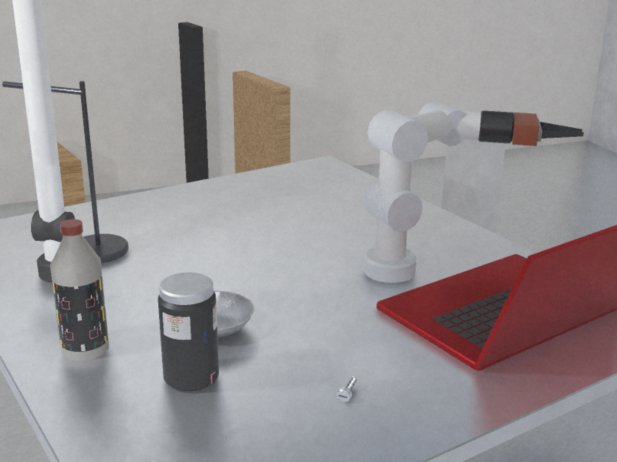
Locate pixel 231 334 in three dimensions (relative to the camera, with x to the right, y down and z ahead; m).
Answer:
(-0.118, 0.159, 1.250)

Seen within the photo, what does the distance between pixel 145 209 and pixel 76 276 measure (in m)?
0.607

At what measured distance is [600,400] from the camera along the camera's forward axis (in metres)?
2.733

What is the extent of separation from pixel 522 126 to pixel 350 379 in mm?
662

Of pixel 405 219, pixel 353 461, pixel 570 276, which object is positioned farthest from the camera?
pixel 405 219

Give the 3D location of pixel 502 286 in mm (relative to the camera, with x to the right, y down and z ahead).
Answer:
(329, 94, 1384)

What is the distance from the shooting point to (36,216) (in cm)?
137.6

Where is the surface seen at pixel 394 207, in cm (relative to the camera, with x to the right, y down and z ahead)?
(14.3, -3.9, 135.6)

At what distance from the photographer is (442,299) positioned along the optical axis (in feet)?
4.389

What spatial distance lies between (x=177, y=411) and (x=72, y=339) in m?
0.207

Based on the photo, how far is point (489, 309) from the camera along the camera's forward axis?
1.306 m

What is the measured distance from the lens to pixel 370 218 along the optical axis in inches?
66.44

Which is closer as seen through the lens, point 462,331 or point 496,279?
point 462,331

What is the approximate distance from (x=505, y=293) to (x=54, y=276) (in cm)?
71.7

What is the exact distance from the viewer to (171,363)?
1092 mm

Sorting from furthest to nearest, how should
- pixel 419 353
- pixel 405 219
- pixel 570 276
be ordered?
pixel 405 219, pixel 419 353, pixel 570 276

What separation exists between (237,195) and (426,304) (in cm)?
62.7

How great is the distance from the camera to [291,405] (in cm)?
108.3

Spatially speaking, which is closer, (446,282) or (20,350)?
(20,350)

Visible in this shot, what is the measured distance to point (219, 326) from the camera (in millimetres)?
1263

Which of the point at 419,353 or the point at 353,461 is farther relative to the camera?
the point at 419,353

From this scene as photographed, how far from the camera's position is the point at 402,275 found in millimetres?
1407

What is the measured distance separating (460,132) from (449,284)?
335mm
